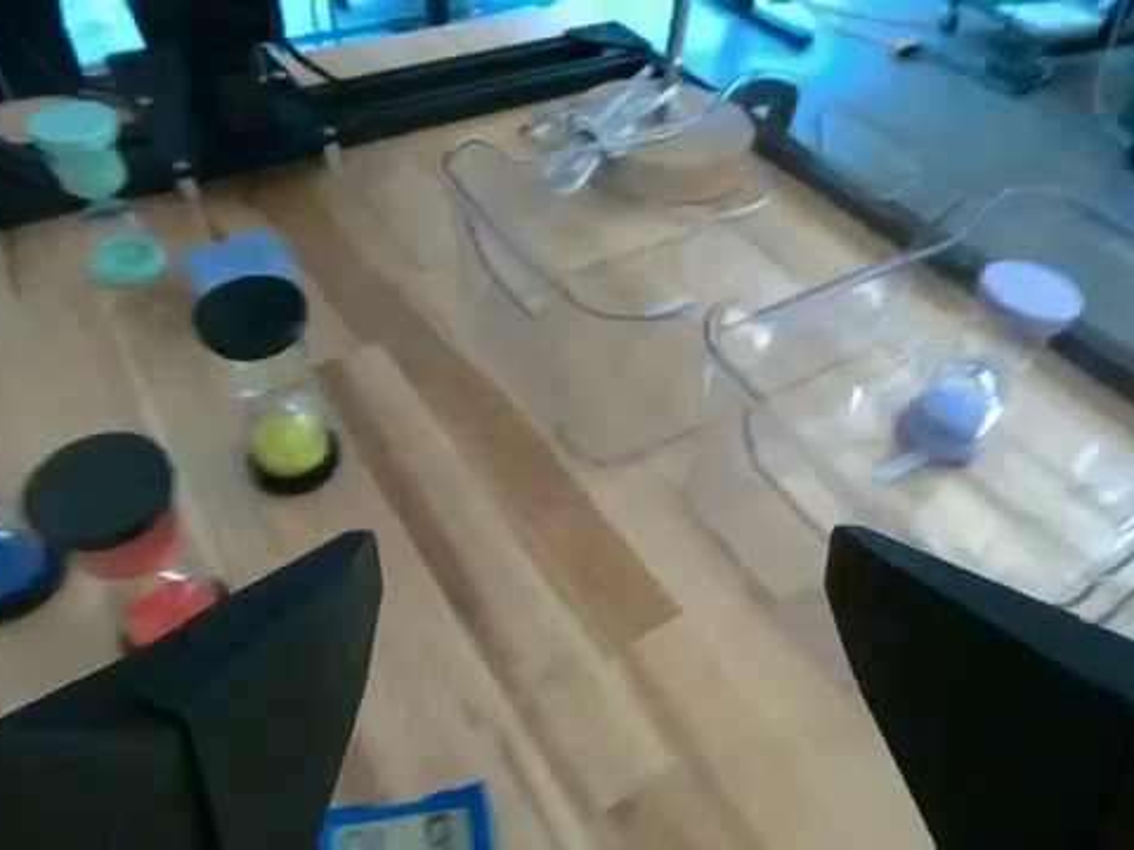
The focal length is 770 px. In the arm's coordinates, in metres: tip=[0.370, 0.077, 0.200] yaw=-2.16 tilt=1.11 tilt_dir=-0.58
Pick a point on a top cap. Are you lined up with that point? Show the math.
Top cap: pixel (1028, 293)
Where the gripper would land, going straight down: below the picture
Gap right in the picture ≈ 0.208 m
Gap up in the picture ≈ 0.220 m
Picture right, in the arm's axes = (cos(yaw), sin(yaw)) = (cos(-2.16), sin(-2.16)) = (-0.556, -0.831)
Picture up, in the arm's axes = (-sin(yaw), cos(yaw)) = (0.831, -0.556)
Move = gap right × picture right + gap up × picture up = 0.208 × (-0.556, -0.831) + 0.220 × (0.831, -0.556) = (0.067, -0.295) m
New position = tip + move = (0.370, 0.077) + (0.067, -0.295) = (0.437, -0.218) m
Distance to move = √(0.067² + (-0.295)²) = 0.303 m
Lined up (within 0.02 m)? 0.303 ≥ 0.02, so no
